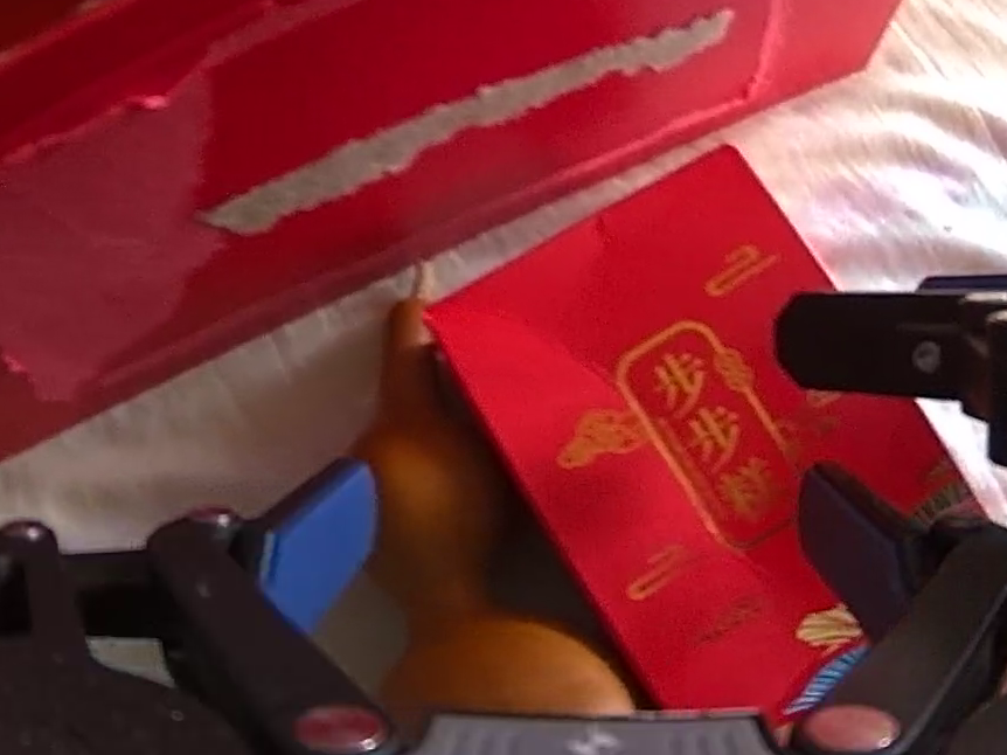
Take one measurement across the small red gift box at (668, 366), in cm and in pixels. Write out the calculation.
Real size ≈ 9.3 cm
Edges: (580, 223), (820, 610)
Size in the image = √((820 − 580)² + (610 − 223)²) = 455 px
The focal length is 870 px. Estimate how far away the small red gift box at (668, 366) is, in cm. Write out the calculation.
Distance = focal length × real size ÷ size in the image = 870 × 9.3 ÷ 455 = 17.8 cm
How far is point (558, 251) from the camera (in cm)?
18.0
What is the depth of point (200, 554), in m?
0.083
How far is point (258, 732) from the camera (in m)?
0.060
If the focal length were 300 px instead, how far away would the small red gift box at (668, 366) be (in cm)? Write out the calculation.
Distance = focal length × real size ÷ size in the image = 300 × 9.3 ÷ 455 = 6.1 cm
